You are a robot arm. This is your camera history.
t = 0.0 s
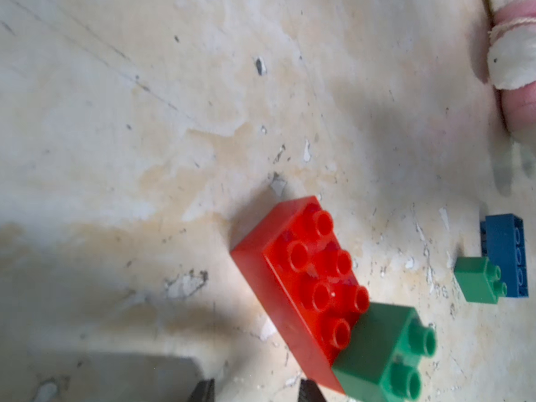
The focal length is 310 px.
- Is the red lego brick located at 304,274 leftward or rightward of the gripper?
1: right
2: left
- 1
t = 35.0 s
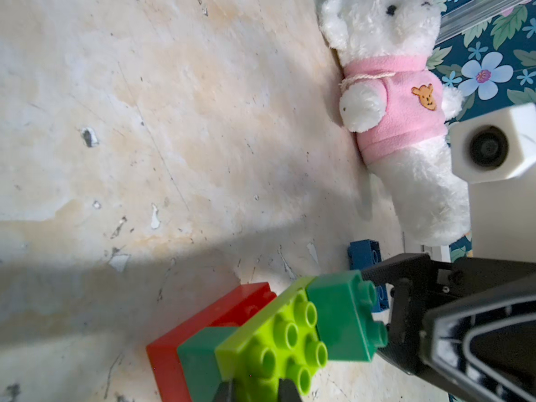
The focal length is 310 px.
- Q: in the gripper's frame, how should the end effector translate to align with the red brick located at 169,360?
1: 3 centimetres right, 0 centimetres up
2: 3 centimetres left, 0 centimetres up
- 2
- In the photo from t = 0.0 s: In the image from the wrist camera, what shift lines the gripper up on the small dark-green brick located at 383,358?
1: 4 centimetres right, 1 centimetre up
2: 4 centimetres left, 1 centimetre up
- 1
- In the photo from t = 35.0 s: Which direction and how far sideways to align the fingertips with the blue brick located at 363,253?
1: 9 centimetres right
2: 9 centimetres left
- 1
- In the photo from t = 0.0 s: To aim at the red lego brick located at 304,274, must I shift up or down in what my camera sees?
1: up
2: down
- 1
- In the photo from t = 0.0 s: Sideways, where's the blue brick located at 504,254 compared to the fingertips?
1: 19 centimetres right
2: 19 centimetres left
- 1
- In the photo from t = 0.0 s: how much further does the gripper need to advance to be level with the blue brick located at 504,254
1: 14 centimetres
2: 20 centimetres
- 1
